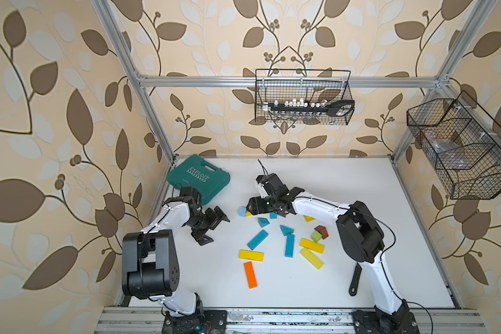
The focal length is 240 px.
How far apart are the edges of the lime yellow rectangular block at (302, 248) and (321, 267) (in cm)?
9.6
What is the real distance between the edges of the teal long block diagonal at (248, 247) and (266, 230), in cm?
9.6
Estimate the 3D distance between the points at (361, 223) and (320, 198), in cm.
12.9
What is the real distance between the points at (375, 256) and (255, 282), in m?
0.437
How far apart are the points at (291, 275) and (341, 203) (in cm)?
37.5
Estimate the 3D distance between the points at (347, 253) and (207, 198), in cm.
65.0
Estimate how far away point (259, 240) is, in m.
0.938
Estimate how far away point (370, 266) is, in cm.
58.3
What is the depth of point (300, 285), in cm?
83.1
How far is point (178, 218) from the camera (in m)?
0.601
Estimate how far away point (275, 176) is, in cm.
79.4
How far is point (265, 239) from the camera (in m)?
0.947
